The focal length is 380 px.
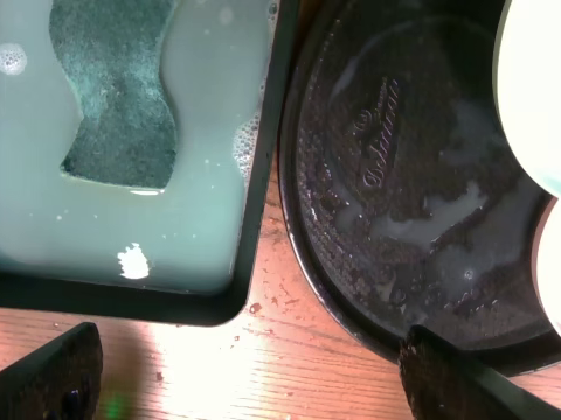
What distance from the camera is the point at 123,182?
24.1 cm

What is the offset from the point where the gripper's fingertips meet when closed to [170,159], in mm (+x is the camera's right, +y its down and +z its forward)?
(-64, -67, 149)

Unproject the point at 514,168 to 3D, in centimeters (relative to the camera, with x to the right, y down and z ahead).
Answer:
(17.6, -3.1, 29.9)

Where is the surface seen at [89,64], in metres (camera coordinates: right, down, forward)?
(-0.117, -0.089, 0.223)

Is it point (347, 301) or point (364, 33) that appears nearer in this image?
point (364, 33)

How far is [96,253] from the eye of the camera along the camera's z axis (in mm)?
249

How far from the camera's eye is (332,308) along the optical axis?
27.5 cm

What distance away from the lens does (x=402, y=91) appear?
268 millimetres

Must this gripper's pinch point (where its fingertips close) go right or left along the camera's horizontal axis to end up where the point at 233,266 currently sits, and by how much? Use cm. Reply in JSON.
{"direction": "left", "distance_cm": 2.5}

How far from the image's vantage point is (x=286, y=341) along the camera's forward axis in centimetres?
29.7

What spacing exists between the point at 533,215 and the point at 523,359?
0.404 ft

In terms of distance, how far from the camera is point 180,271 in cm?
26.3

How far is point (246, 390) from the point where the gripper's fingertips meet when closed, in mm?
234

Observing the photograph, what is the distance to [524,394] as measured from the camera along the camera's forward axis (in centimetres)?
6.5

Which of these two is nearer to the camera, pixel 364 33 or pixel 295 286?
pixel 364 33

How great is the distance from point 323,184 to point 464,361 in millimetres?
200

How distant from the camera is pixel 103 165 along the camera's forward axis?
0.24 meters

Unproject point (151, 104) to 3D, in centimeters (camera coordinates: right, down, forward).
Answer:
(-8.2, -6.7, 23.5)

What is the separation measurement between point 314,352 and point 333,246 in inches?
3.59

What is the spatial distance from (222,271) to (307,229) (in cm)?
6.7

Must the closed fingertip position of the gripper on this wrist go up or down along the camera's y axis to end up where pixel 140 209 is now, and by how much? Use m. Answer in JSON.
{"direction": "up", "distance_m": 0.034}

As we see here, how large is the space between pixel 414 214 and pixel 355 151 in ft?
0.22

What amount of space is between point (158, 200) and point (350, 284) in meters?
0.15

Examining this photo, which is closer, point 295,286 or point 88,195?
point 88,195

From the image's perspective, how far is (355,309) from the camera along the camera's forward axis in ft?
0.97
